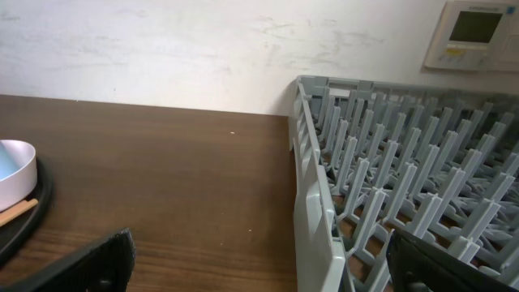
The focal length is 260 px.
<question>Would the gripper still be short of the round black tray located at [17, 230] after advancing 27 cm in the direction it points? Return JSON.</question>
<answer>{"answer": false}</answer>
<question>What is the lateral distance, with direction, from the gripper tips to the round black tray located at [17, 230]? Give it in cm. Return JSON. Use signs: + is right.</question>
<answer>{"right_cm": -26.8}</answer>
